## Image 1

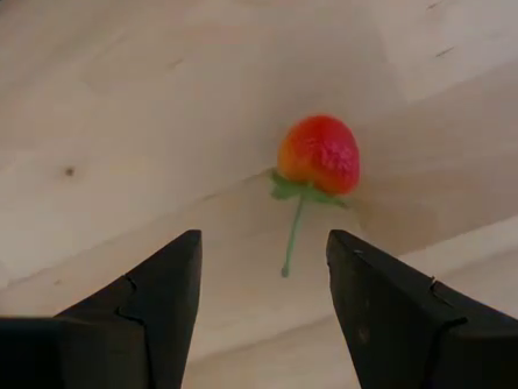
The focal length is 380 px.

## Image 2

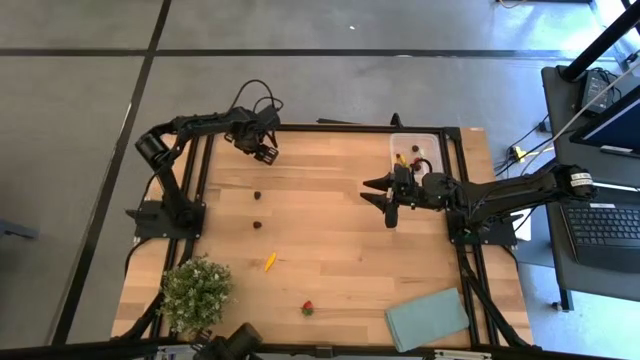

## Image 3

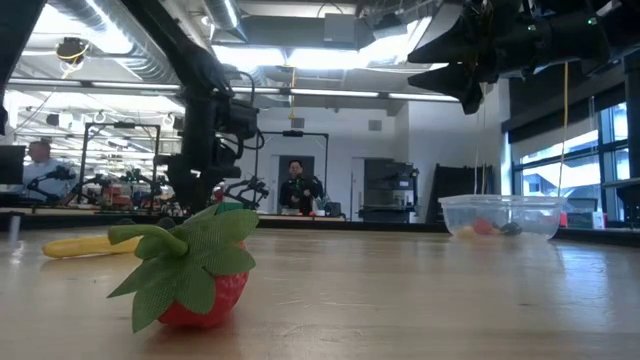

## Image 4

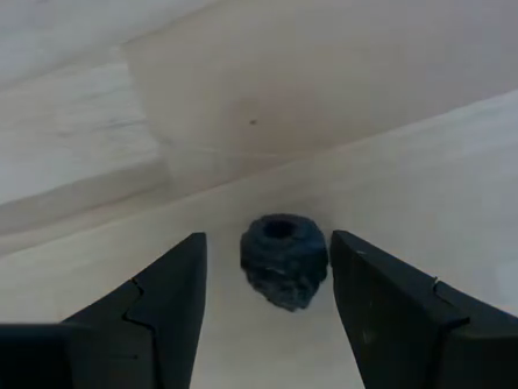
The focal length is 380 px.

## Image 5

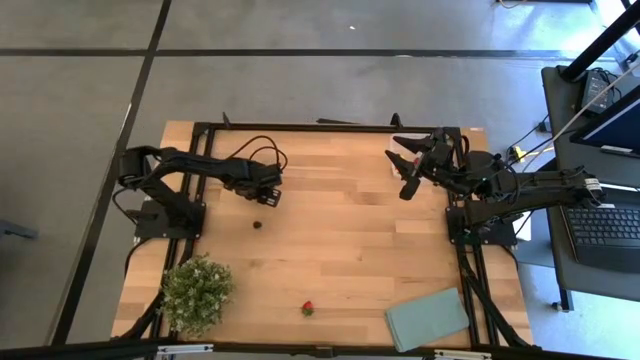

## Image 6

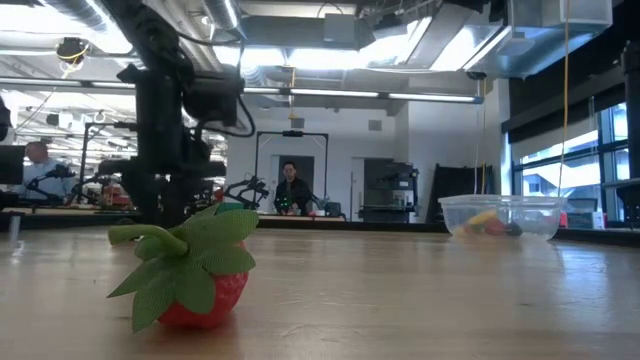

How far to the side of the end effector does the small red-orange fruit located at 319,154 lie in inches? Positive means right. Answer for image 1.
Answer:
0.8
